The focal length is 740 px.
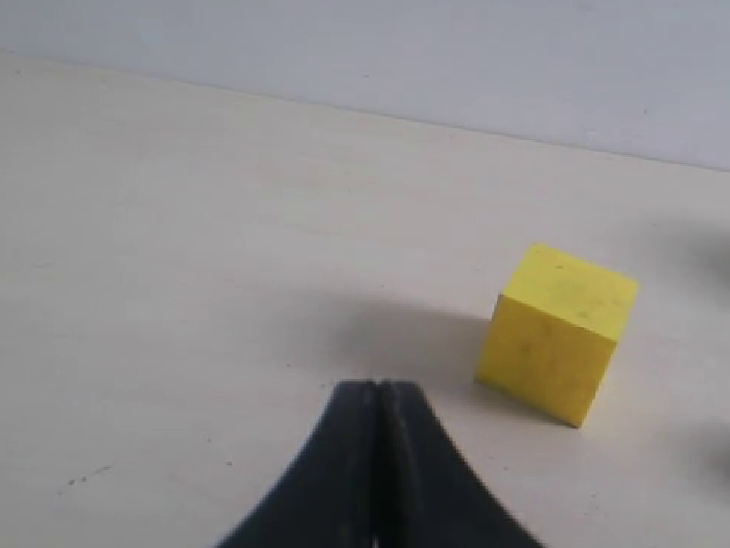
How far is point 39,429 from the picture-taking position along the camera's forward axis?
0.339 m

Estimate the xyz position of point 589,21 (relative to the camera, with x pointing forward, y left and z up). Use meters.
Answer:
(0.611, -0.188, 0.211)

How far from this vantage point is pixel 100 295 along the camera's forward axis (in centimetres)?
41.7

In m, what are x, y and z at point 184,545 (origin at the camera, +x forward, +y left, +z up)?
(0.305, 0.072, -0.108)

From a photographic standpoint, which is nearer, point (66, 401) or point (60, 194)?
point (66, 401)

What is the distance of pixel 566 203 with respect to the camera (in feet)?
1.924

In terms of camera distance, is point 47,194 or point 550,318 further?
point 47,194

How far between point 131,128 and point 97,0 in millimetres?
134

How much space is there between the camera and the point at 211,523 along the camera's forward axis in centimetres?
31.4

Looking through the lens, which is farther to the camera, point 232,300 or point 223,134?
point 223,134

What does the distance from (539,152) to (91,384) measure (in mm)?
442

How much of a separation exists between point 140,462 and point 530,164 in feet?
1.396

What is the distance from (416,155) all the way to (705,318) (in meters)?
0.256

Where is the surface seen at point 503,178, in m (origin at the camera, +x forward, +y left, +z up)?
(0.607, -0.114, 0.079)

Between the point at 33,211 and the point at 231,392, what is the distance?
0.200 metres

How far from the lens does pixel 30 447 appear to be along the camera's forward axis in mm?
331

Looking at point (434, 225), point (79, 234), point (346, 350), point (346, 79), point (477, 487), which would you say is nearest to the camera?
point (477, 487)

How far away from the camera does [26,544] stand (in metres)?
0.296

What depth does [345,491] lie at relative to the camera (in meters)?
0.084

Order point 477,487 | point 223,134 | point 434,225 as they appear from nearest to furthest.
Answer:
point 477,487, point 434,225, point 223,134

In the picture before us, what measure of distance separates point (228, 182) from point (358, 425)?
1.494 feet

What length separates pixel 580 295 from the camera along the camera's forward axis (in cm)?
37.5

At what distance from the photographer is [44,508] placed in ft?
1.014
